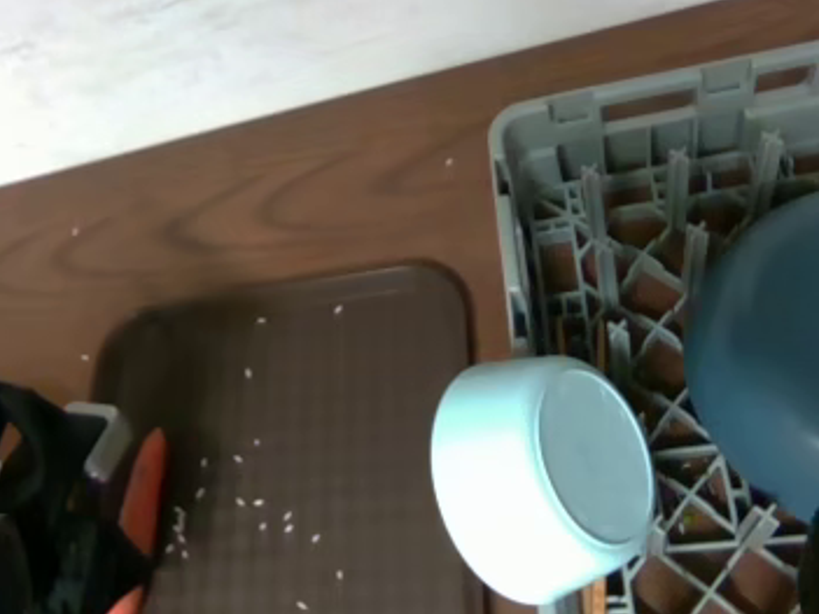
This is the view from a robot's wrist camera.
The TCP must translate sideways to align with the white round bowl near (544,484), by 54mm right.
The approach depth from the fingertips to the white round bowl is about 187mm.
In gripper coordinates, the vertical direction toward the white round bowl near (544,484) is down.
